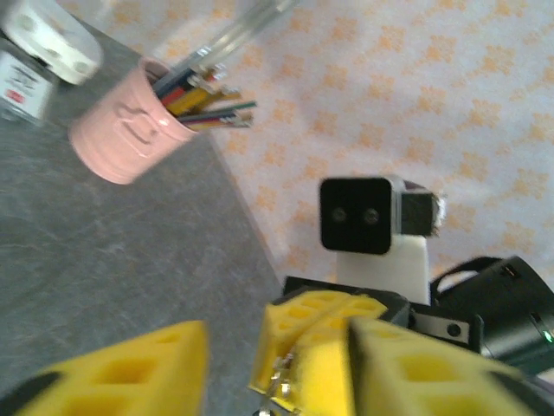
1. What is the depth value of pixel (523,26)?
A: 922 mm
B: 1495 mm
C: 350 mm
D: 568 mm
D
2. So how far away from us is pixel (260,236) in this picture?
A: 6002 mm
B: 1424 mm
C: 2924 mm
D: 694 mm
D
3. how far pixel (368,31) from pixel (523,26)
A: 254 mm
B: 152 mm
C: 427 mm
A
